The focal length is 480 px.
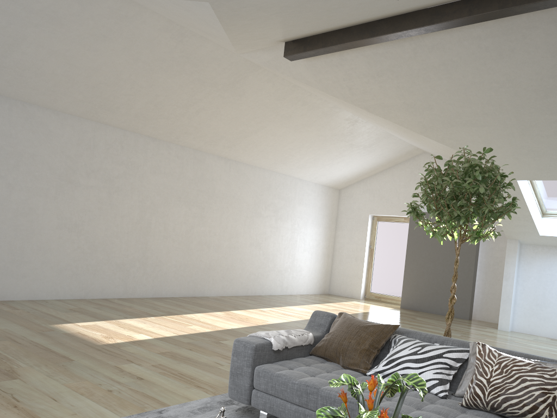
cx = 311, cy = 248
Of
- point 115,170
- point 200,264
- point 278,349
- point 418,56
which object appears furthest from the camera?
point 200,264

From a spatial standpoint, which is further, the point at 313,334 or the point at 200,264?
the point at 200,264

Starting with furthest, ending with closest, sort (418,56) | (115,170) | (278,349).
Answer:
(115,170) → (418,56) → (278,349)

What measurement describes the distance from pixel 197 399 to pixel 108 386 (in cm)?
68

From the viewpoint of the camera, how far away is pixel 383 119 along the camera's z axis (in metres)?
7.00

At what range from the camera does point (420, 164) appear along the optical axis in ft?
37.4

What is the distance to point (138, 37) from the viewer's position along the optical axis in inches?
232

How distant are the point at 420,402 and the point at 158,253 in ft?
22.6

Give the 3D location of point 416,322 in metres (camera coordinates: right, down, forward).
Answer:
(1.93, 1.36, 8.92)

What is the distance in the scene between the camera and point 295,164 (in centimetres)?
1059

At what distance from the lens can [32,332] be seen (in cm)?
502

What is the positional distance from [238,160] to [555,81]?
620cm

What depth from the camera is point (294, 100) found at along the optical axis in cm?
801

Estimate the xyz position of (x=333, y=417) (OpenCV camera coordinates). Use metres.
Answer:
(0.06, 0.51, 1.45)

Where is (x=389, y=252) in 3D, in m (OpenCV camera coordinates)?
(1.92, 0.09, 12.00)

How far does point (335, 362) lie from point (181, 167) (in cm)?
649

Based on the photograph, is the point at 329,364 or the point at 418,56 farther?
the point at 418,56

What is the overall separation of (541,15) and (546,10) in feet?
0.22

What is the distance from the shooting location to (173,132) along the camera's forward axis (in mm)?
8260

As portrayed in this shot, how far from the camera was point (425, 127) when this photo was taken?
671cm

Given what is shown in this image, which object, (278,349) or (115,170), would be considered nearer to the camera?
(278,349)

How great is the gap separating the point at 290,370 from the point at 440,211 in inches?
59.2

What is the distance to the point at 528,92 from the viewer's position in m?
5.47
